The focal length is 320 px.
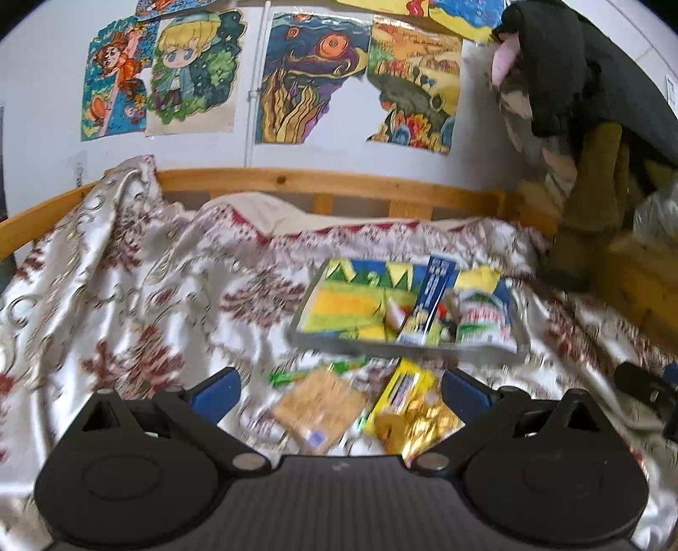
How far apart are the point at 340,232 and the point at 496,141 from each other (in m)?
0.565

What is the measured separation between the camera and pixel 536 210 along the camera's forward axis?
70.9 cm

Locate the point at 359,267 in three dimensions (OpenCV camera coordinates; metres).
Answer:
(0.036, -0.056, 0.648)

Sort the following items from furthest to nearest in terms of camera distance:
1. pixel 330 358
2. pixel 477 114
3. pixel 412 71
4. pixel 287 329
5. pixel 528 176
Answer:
1. pixel 528 176
2. pixel 477 114
3. pixel 412 71
4. pixel 287 329
5. pixel 330 358

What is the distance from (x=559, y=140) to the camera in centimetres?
49.3

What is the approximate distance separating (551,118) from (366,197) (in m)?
0.483

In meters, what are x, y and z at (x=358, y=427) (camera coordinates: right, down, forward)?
(0.018, 0.151, 0.335)

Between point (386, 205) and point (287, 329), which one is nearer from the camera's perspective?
point (287, 329)

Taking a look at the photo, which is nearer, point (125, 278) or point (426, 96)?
point (125, 278)

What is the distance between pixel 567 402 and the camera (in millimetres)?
72

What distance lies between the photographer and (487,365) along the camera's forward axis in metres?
0.417

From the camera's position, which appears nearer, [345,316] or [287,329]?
[287,329]

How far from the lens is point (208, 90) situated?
63.0cm

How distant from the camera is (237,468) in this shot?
56 mm

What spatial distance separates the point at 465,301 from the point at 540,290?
179mm

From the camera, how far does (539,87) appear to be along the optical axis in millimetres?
403

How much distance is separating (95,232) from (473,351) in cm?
60.2

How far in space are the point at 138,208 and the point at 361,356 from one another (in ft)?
1.693

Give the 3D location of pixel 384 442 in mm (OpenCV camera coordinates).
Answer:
(46, 162, 315)

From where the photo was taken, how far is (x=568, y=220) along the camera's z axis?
439mm

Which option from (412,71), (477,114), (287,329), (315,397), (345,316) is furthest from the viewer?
(477,114)

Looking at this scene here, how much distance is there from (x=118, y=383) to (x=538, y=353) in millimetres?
625

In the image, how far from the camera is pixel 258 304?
54.2cm
